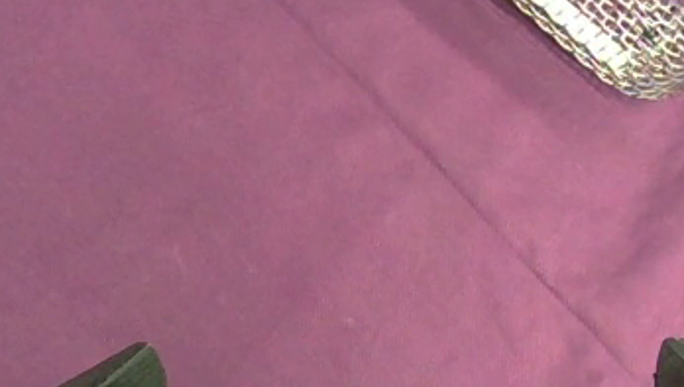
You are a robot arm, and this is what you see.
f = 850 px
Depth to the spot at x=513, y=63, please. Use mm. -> 320 mm.
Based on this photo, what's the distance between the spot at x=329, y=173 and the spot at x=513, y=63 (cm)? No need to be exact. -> My estimate is 9 cm.
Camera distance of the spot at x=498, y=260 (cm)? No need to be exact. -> Estimated at 29 cm.
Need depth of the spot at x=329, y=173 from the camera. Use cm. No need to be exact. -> 28 cm, roughly.
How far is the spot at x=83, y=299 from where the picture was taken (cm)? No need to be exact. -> The spot at x=83, y=299 sits about 25 cm away.
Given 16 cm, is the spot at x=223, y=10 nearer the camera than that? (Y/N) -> N
